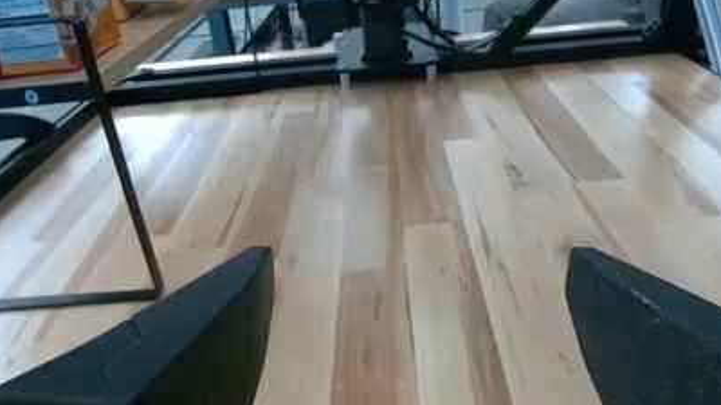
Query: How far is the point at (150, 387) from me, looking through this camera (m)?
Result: 0.062m
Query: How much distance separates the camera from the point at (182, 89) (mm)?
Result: 756mm
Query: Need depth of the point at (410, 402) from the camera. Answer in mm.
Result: 291mm
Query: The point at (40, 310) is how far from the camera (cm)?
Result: 38.7cm
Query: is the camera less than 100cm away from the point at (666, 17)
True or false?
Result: True
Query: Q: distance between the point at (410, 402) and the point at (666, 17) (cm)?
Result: 63.2cm
